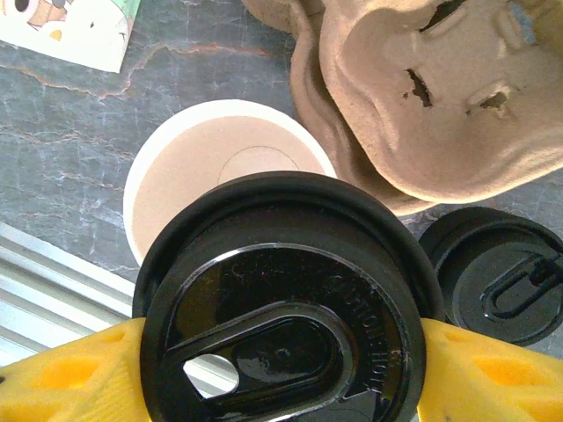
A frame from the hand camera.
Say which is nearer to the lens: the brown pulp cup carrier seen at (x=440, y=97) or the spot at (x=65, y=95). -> brown pulp cup carrier seen at (x=440, y=97)
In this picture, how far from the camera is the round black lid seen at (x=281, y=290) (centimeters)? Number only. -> 8.2
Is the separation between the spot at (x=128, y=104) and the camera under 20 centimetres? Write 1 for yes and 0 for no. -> 0
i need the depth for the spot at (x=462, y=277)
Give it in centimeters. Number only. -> 19.9
